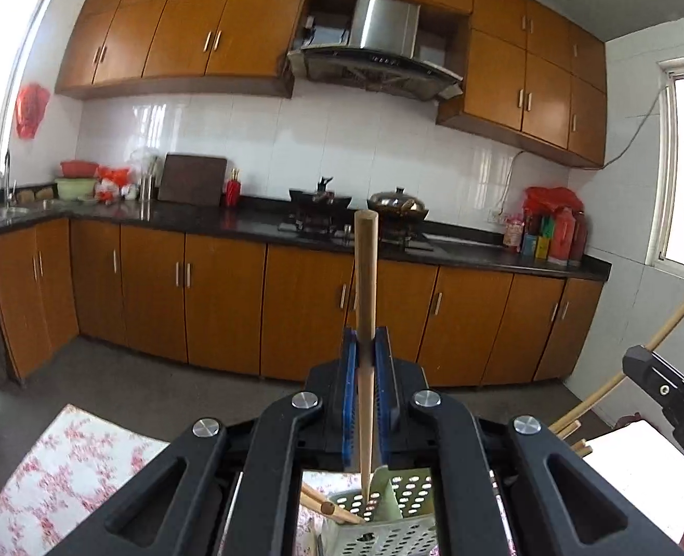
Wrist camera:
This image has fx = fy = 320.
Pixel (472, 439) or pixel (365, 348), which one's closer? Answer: pixel (472, 439)
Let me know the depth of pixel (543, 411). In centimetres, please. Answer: approximately 141.8 cm
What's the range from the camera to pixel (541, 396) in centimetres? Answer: approximately 155.4 cm
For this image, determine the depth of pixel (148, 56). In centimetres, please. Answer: approximately 114.4 cm
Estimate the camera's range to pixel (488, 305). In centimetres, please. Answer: approximately 141.6 cm
